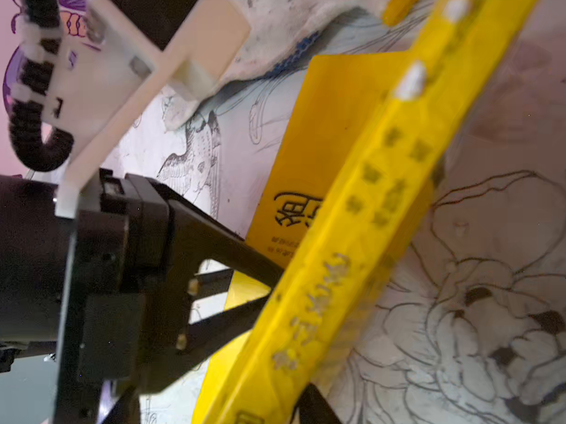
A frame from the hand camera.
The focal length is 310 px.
**Question:** Along the camera's viewing axis, how much farther is the spot at pixel (x=225, y=154) than the spot at pixel (x=39, y=48) (m)?
**Answer:** 0.134 m

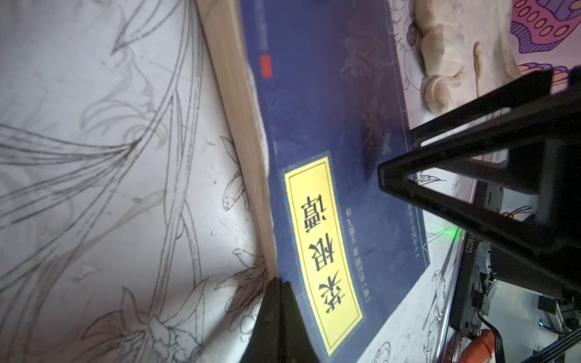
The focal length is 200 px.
**Question:** Along the camera's viewing axis, how much farther is the spot at pixel (x=352, y=214) than the spot at pixel (x=468, y=138) (m)?
**Answer:** 0.036 m

